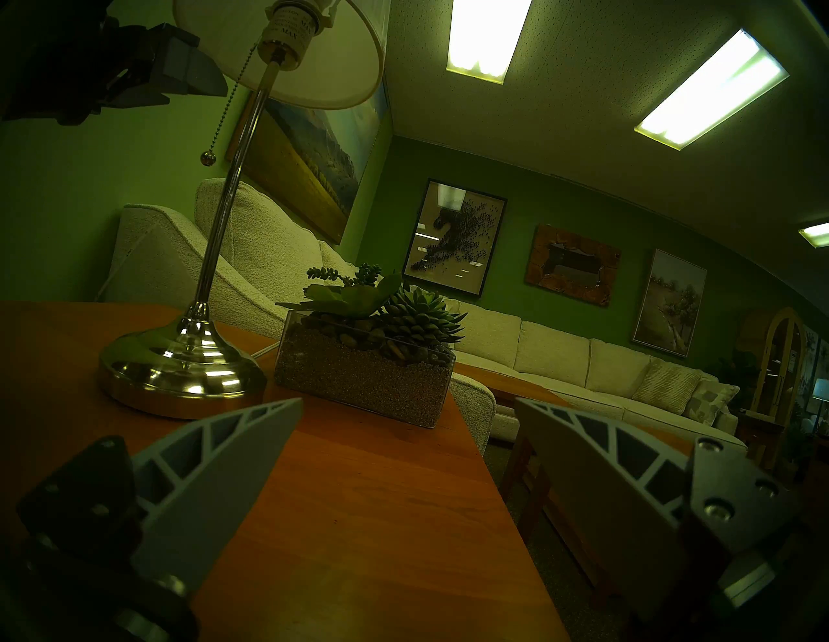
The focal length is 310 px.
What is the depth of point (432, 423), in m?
0.355
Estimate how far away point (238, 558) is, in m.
0.124
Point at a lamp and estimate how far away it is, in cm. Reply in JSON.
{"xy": [176, 369], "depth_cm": 23.4}
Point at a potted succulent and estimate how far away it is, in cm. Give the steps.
Location: (367, 342)
Opposite edges: (288, 314), (454, 362)
Size in the image = sqrt((454 - 288)^2 + (362 - 314)^2) = 173 px
Physical size: about 19.8 cm
Depth = focal length * physical size / size in the image = 310 * 19.8 / 173 = 35.5 cm
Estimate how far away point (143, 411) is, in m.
0.217
